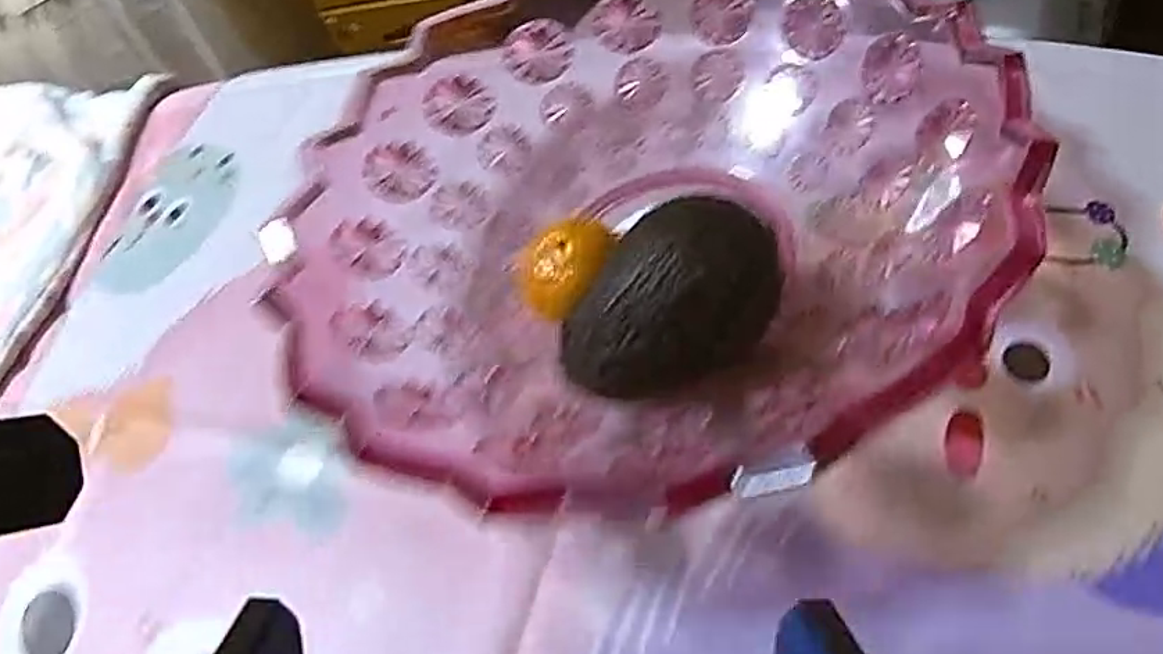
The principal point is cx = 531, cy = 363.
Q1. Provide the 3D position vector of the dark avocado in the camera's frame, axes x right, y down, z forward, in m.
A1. (0.039, -0.028, 0.250)

